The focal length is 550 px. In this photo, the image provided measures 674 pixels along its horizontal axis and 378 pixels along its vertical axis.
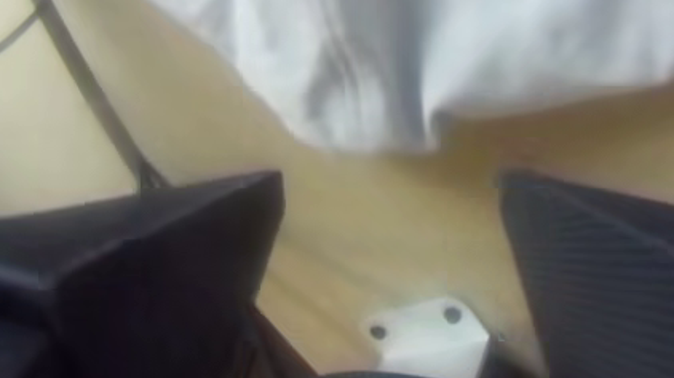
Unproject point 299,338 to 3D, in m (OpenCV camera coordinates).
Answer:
(-0.020, 0.078, 0.276)

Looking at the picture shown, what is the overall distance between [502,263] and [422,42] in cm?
9.6

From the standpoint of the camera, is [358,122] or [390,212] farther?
[390,212]

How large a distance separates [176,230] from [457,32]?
0.097 metres

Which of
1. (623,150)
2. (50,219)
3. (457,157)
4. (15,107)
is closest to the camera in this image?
(50,219)

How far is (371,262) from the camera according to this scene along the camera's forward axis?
22.5 cm

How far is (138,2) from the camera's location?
213 millimetres

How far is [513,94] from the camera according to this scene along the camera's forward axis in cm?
13.6

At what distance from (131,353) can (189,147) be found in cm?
18.5

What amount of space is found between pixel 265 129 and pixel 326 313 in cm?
9.5

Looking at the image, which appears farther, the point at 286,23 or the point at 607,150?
the point at 607,150

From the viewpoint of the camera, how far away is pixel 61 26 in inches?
9.66

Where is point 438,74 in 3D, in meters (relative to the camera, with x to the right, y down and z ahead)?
(0.027, -0.030, 0.141)

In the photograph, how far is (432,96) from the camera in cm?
14.4

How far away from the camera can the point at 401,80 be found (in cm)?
14.5

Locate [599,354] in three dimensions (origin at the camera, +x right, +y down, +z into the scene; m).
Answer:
(0.036, 0.026, 0.071)

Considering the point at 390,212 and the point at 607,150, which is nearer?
the point at 607,150

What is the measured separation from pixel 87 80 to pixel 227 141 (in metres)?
0.091

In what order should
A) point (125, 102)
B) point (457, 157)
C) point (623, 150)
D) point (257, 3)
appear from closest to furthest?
point (257, 3) → point (623, 150) → point (457, 157) → point (125, 102)

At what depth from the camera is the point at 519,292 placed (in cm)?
20.2

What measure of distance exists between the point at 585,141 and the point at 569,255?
3.74 inches

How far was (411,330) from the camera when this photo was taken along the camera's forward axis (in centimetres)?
23.1

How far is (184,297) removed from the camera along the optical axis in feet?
0.246
